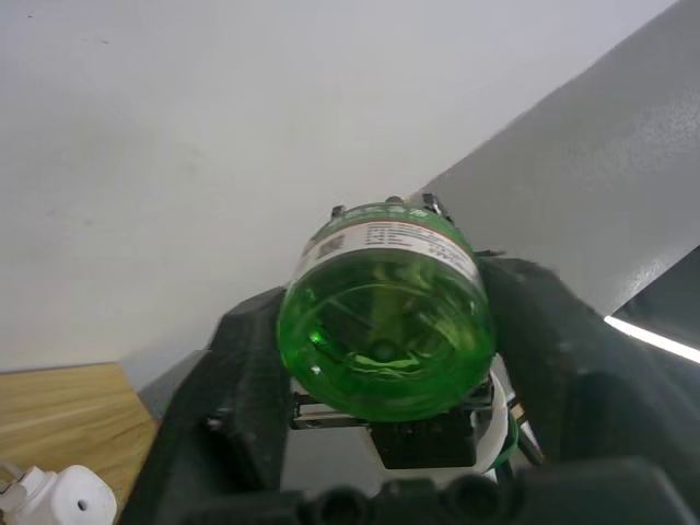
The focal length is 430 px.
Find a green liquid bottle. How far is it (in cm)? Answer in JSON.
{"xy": [385, 338], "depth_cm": 9.1}
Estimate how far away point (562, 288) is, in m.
0.083
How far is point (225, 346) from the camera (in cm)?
8.1
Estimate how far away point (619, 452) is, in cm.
6.5
